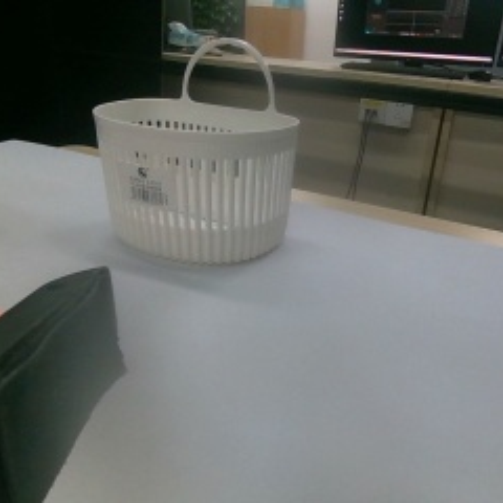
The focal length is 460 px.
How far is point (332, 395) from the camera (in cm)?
22.7
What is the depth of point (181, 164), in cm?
30.1
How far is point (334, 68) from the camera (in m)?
1.539
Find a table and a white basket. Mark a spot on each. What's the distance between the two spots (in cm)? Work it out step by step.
Table: pixel (378, 346), depth ≈ 26.5 cm
White basket: pixel (195, 179), depth ≈ 30.7 cm
Offset in the image plane ≈ 15.5 cm
Depth offset = 30.7 - 26.5 = 4.2 cm
Total distance = √(offset in the image plane² + depth offset²) = √(15.5² + 4.2²) = 16.1 cm
